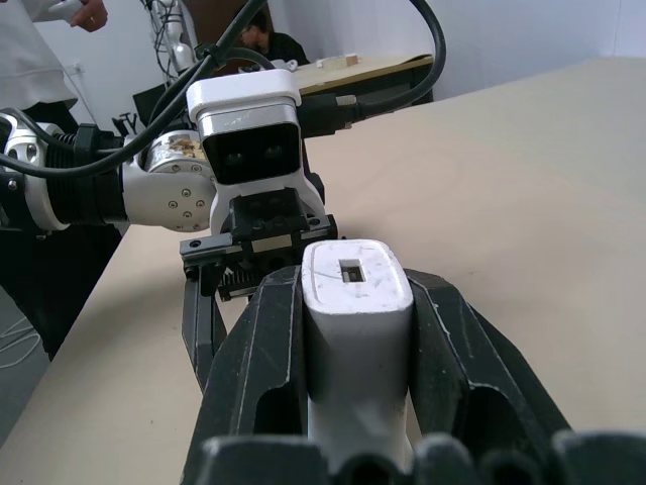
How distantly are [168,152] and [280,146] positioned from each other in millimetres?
114

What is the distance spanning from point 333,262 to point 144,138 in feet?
0.41

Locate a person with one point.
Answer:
(39, 39)

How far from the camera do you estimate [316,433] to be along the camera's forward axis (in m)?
0.09

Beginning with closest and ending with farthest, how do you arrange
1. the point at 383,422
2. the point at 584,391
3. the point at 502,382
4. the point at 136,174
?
the point at 502,382, the point at 383,422, the point at 584,391, the point at 136,174

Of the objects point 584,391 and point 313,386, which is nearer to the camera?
point 313,386

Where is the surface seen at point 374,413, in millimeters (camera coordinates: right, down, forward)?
(12, 37, 85)

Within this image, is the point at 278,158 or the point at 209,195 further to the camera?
the point at 209,195

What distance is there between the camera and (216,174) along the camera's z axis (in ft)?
0.58

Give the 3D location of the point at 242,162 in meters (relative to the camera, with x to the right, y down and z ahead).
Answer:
(-0.033, -0.034, 0.174)

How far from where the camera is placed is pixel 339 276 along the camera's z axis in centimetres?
8.6

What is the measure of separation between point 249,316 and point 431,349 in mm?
32

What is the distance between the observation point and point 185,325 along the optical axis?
171mm

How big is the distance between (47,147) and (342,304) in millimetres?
245

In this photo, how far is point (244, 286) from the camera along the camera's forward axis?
0.640 feet

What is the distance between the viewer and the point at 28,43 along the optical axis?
2.785 feet

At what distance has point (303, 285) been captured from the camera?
0.08 metres

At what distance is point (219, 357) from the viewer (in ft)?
0.21
